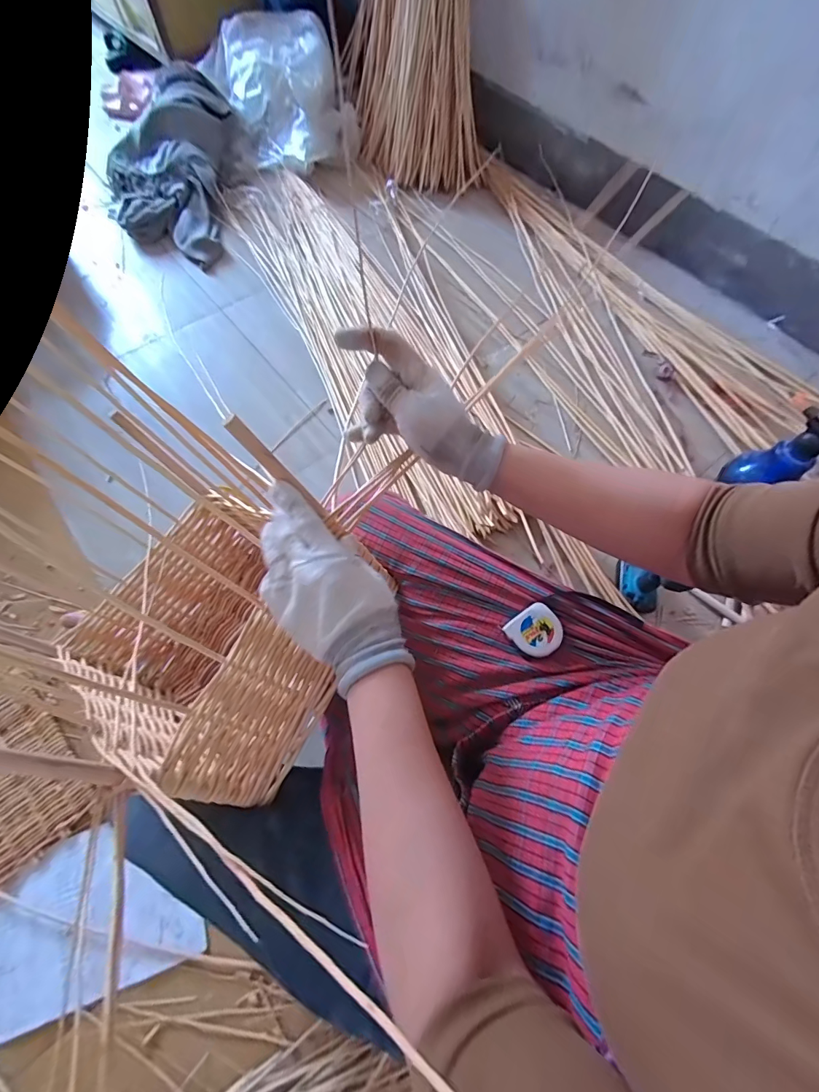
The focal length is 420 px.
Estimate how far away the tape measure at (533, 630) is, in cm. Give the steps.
Edges: (519, 613), (552, 654)
Actual span ~ 5.6 cm
Span in pixels = sqrt((552 - 519)**2 + (654 - 613)**2) = 53 px
Distance from the camera = focal length * actual span / span in pixels = 420 * 5.6 / 53 = 44.4 cm
